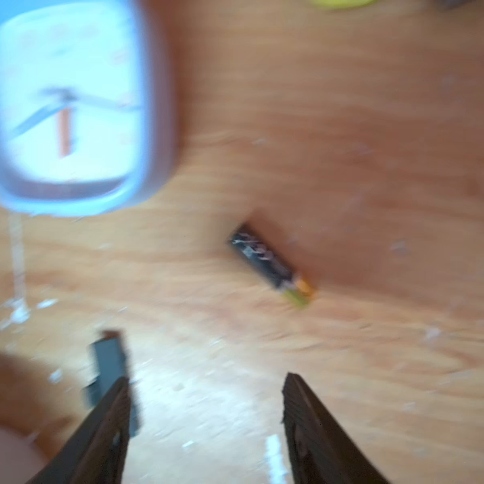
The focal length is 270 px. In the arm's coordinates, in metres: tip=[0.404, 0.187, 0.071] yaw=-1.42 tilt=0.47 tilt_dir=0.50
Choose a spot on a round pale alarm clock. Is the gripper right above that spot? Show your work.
Round pale alarm clock: at (63, 89)
Spot straight below the gripper: (228, 331)
Error right in the picture ≈ -0.072 m
Error up in the picture ≈ 0.111 m
Picture right, in the arm's axes = (cos(yaw), sin(yaw)) = (cos(-1.42), sin(-1.42)) = (0.150, -0.989)
Picture up, in the arm's axes = (-sin(yaw), cos(yaw)) = (0.989, 0.150)
Move = error right × picture right + error up × picture up = -0.072 × (0.150, -0.989) + 0.111 × (0.989, 0.150) = (0.099, 0.088) m
New position = tip + move = (0.404, 0.187) + (0.099, 0.088) = (0.503, 0.275) m
Length of the move = √(0.099² + 0.088²) = 0.132 m
Lined up (within 0.02 m)? 0.132 ≥ 0.02, so no
